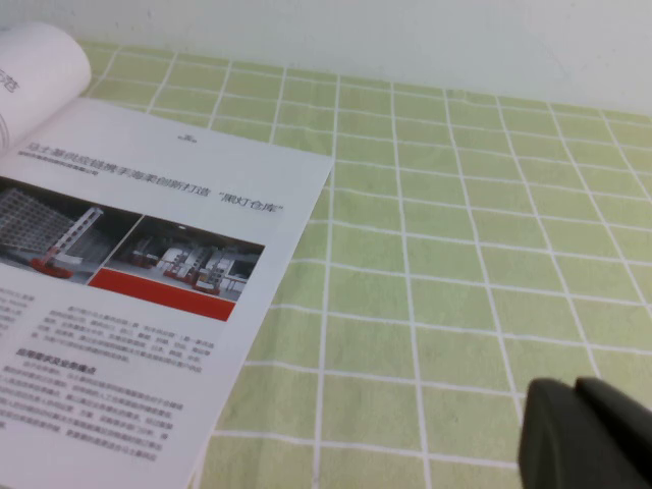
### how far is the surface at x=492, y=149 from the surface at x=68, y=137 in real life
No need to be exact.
The vector from the surface at x=68, y=137 to the surface at x=492, y=149 has a length of 323 mm.

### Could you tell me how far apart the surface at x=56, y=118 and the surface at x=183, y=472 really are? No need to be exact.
The 3D distance between the surface at x=56, y=118 and the surface at x=183, y=472 comes to 298 mm.

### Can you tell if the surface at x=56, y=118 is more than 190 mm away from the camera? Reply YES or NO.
YES

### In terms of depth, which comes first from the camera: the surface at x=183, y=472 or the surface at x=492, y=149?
Of the surface at x=183, y=472 and the surface at x=492, y=149, nearest the camera position is the surface at x=183, y=472.

